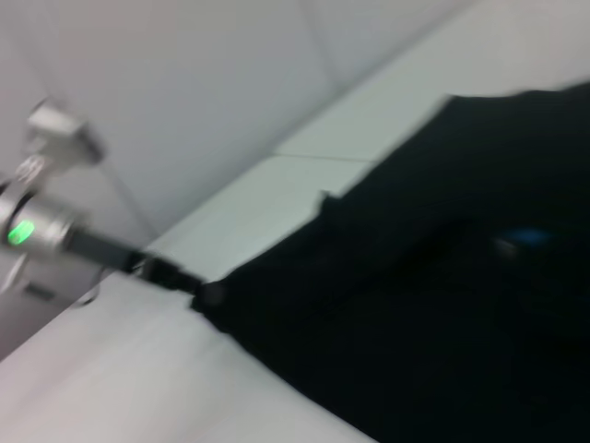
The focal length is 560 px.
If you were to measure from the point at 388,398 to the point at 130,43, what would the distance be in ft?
2.118

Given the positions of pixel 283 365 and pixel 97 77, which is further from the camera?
pixel 97 77

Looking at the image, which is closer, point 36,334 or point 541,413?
point 541,413

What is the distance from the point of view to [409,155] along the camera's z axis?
25.31 inches

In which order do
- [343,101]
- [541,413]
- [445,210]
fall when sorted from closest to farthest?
[541,413] < [445,210] < [343,101]

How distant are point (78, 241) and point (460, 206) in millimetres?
331

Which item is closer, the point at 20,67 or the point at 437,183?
the point at 437,183

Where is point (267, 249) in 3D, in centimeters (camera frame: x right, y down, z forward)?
(-3.5, 2.9, 60.5)

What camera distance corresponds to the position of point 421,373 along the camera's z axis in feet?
1.199

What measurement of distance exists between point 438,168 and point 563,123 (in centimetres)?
12.3

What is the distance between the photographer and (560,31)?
74.9 centimetres

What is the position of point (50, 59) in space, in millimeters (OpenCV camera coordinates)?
(-336, -219, 758)

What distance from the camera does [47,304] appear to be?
81.4 centimetres

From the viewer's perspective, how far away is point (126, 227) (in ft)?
2.792

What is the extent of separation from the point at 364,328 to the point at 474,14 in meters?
0.787

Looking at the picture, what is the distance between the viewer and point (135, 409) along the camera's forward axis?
495mm

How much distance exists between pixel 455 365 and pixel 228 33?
669 millimetres

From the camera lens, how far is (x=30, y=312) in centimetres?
80.6

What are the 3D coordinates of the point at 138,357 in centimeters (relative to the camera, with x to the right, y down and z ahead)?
(-16.2, 13.5, 56.4)

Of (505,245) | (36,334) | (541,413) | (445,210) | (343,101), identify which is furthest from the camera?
(343,101)

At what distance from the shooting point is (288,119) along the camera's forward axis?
94.8 centimetres

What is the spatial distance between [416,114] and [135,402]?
0.490 meters

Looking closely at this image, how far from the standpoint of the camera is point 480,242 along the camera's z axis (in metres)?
0.450
